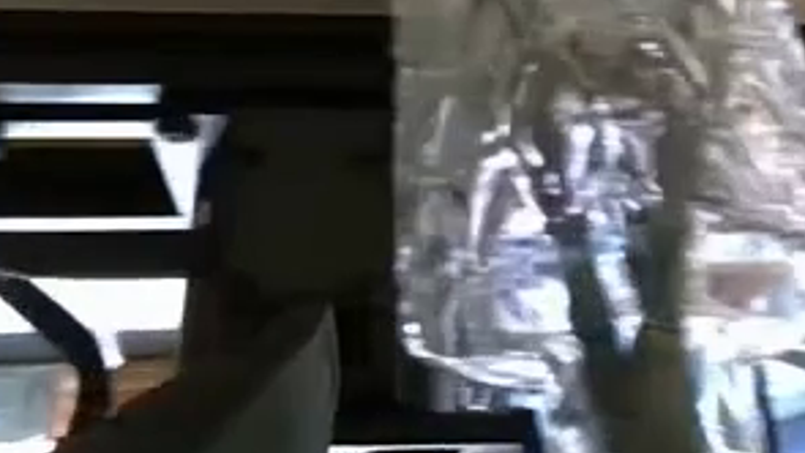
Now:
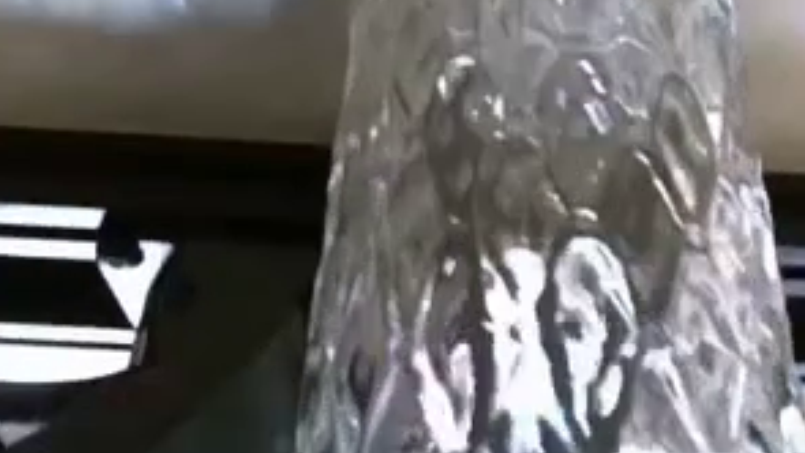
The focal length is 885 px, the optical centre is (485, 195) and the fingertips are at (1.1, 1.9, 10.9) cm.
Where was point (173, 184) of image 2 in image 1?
[224, 58]
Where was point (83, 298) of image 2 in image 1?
[137, 187]
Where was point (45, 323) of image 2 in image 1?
[102, 214]
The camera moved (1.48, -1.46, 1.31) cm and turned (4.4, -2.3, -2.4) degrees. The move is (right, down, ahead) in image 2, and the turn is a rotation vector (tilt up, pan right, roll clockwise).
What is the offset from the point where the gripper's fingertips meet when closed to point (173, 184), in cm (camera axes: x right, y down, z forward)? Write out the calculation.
Same point in image 1: (224, 58)
Lens distortion: small
Without the rotation = (224, 58) rotated by (-4.4, 2.3, 2.4) degrees = (269, 118)
Shift in x = 269 - 173 = 96 px
Pixels from centre = 269 - 485 = -216 px
Depth = (focal length * move right - pixels from centre * move ahead) / shift = (885 * 1.48 - (-216) * 1.31) / 96 = (1309.8 - (-282.96)) / 96 = 1592.76 / 96 = 16.6 cm
Right of the camera = (x - centre x) * depth / focal length = (173 - 485) * 16.6 / 885 = -5.9 cm
Down from the camera = (y - centre y) * depth / focal length = (184 - 195) * 16.6 / 885 = -0.2 cm
Offset = (right, down, depth) - fingertips = (-5.9, -0.2, 16.6) - (1.1, 1.9, 10.9) = (-7.0, -2.1, 5.7) cm
Between the fingers? no
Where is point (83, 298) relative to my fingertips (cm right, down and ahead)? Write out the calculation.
Same point in image 1: (137, 187)
Lens distortion: small
Without the rotation = (137, 187) rotated by (-4.4, 2.3, 2.4) degrees = (176, 241)
Shift in x = 176 - 83 = 93 px
Pixels from centre = 176 - 485 = -309 px
Depth = (focal length * move right - pixels from centre * move ahead) / shift = (885 * 1.48 - (-309) * 1.31) / 93 = (1309.8 - (-404.79)) / 93 = 1714.59 / 93 = 18.4 cm
Right of the camera = (x - centre x) * depth / focal length = (83 - 485) * 18.4 / 885 = -8.4 cm
Down from the camera = (y - centre y) * depth / focal length = (298 - 195) * 18.4 / 885 = 2.1 cm
Offset = (right, down, depth) - fingertips = (-8.4, 2.1, 18.4) - (1.1, 1.9, 10.9) = (-9.5, 0.2, 7.5) cm
Between the fingers? no
